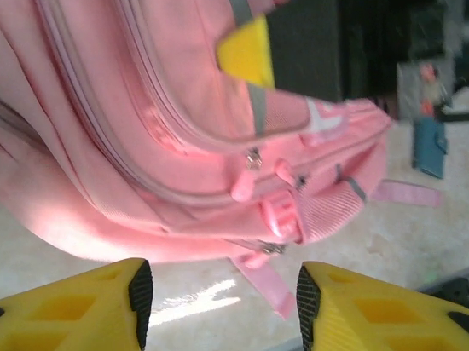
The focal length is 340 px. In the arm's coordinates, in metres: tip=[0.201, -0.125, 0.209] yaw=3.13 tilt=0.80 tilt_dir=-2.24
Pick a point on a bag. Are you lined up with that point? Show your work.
Bag: at (103, 124)
Where the gripper would land if lowered straight down: (105, 235)
Gap right in the picture ~ -0.014 m
Gap up in the picture ~ 0.063 m
Picture right, in the arm's axes = (cos(yaw), sin(yaw)) = (cos(3.13), sin(3.13)) = (-1.000, 0.012)
Picture up, in the arm's axes = (-sin(yaw), cos(yaw)) = (-0.012, -1.000)
Move = gap right * picture right + gap up * picture up = -0.014 * (-1.000, 0.012) + 0.063 * (-0.012, -1.000) = (0.013, -0.063) m
New position = tip + move = (0.201, -0.125) + (0.013, -0.063) = (0.214, -0.188) m
Length of the move = sqrt(0.013**2 + (-0.063)**2) = 0.064 m
Lined up (within 0.02 m)? 0.064 >= 0.02, so no
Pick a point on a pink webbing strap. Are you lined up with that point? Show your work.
Pink webbing strap: at (263, 278)
Where the gripper would land if lowered straight down: (105, 235)
Gap right in the picture ~ 0.173 m
Gap up in the picture ~ -0.054 m
Picture right, in the arm's axes = (cos(yaw), sin(yaw)) = (cos(3.13), sin(3.13)) = (-1.000, 0.012)
Picture up, in the arm's axes = (-sin(yaw), cos(yaw)) = (-0.012, -1.000)
Move = gap right * picture right + gap up * picture up = 0.173 * (-1.000, 0.012) + (-0.054) * (-0.012, -1.000) = (-0.172, 0.056) m
New position = tip + move = (0.201, -0.125) + (-0.172, 0.056) = (0.029, -0.069) m
Length of the move = sqrt((-0.172)**2 + 0.056**2) = 0.181 m
Lined up (within 0.02 m)? 0.181 >= 0.02, so no
